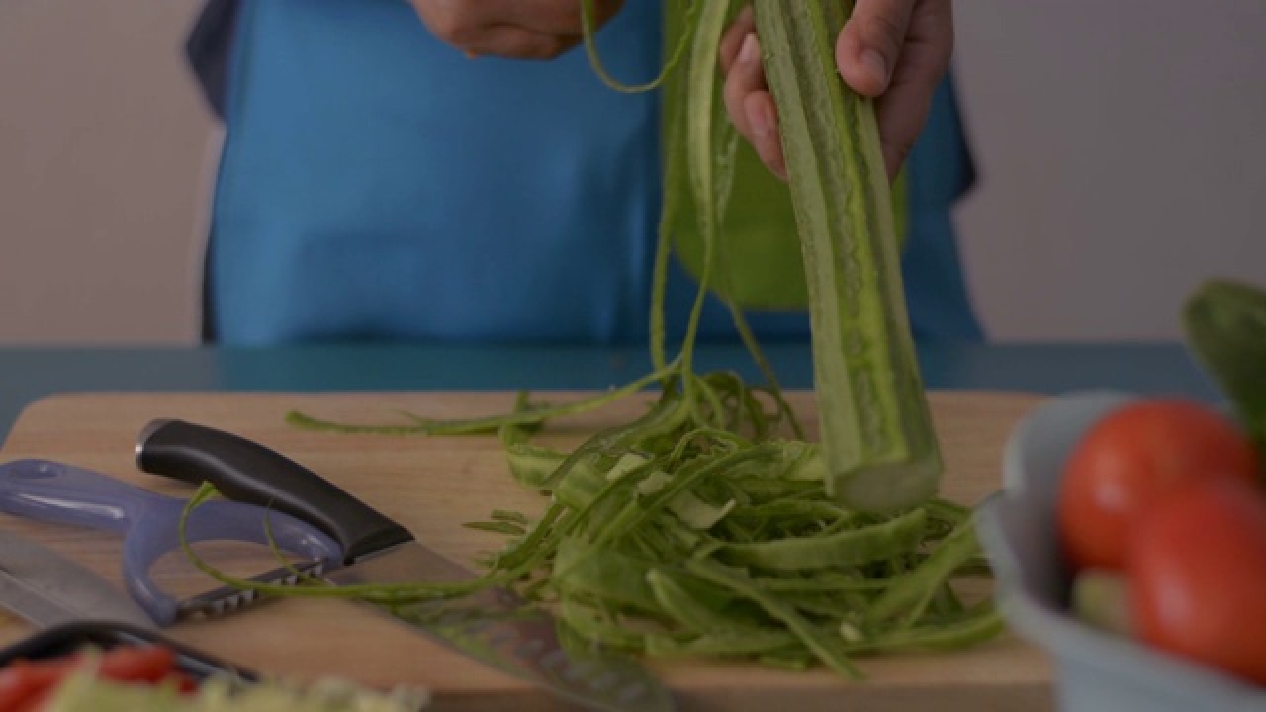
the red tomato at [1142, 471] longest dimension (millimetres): 70
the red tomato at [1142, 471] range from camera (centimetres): 96.3
